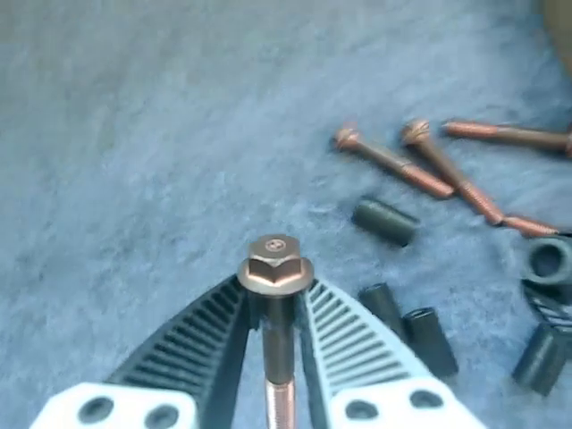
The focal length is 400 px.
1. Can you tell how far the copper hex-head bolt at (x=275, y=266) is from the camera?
10.8 centimetres
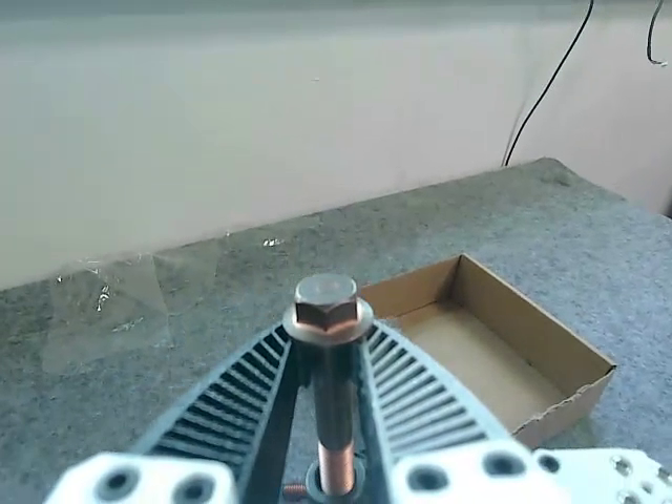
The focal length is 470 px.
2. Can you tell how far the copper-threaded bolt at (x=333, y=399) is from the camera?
12.1 centimetres
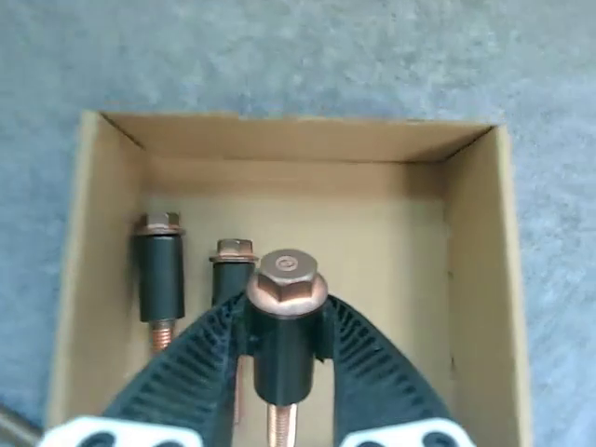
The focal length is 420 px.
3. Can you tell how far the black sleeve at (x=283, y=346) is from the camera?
11.2 centimetres
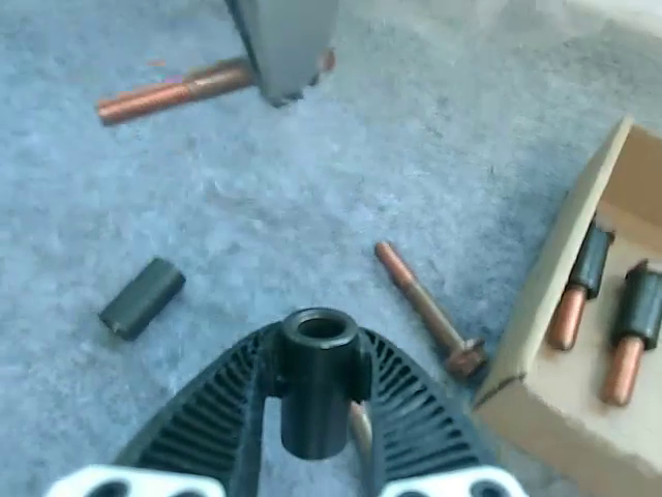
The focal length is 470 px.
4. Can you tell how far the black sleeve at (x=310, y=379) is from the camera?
10.9 centimetres
